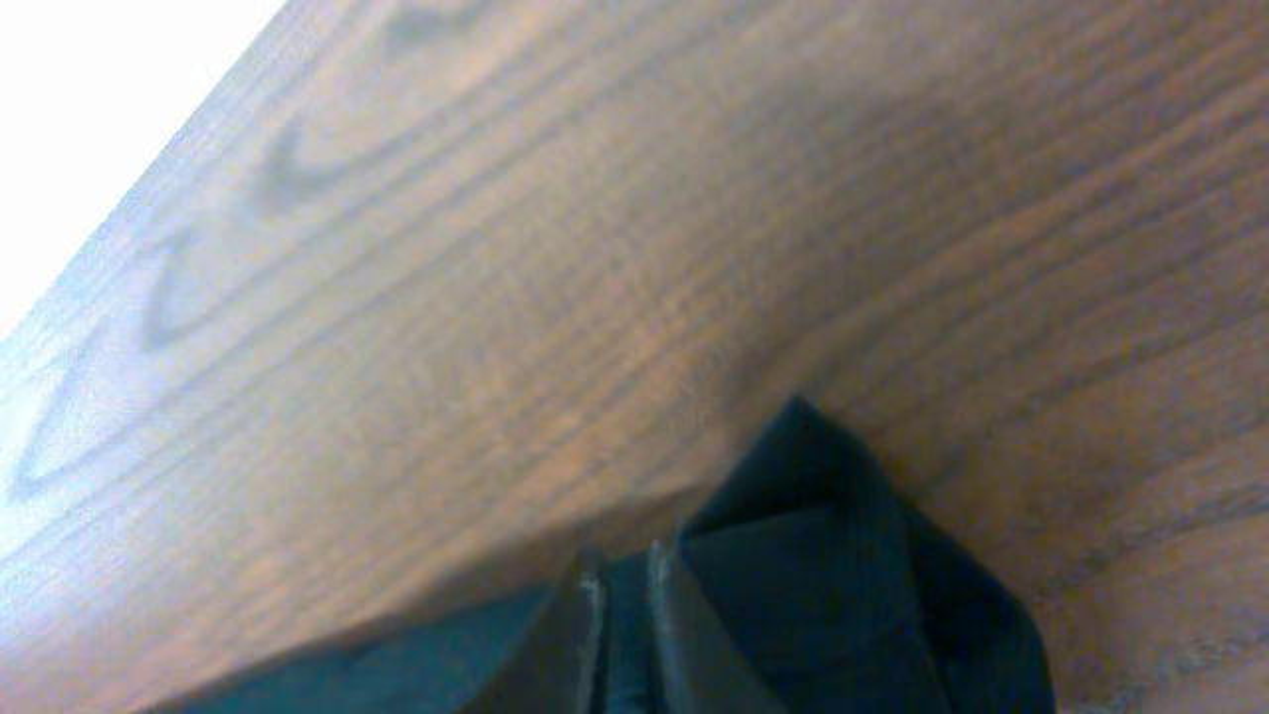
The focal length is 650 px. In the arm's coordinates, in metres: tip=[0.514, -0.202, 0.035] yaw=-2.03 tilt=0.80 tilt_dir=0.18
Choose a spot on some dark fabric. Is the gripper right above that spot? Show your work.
Dark fabric: pixel (813, 605)
Going straight down, the gripper lands at: (723, 563)
Offset right in the image ≈ 0.018 m
Offset up in the image ≈ -0.007 m
Image right, in the arm's axes = (cos(yaw), sin(yaw)) = (cos(-2.03), sin(-2.03)) = (-0.443, -0.896)
Image up, in the arm's axes = (-sin(yaw), cos(yaw)) = (0.896, -0.443)
Move = offset right × image right + offset up × image up = 0.018 × (-0.443, -0.896) + (-0.007) × (0.896, -0.443) = (-0.014, -0.013) m
New position = tip + move = (0.514, -0.202) + (-0.014, -0.013) = (0.500, -0.215) m
Length of the move = √((-0.014)² + (-0.013)²) = 0.019 m
Lined up (within 0.02 m)? 0.019 < 0.02, so yes
